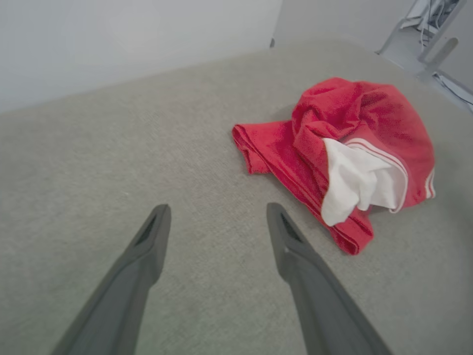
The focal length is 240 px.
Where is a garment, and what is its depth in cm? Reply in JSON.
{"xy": [346, 154], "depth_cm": 21.8}
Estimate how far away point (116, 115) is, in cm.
29.6
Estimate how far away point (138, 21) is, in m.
0.418
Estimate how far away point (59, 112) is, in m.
0.289
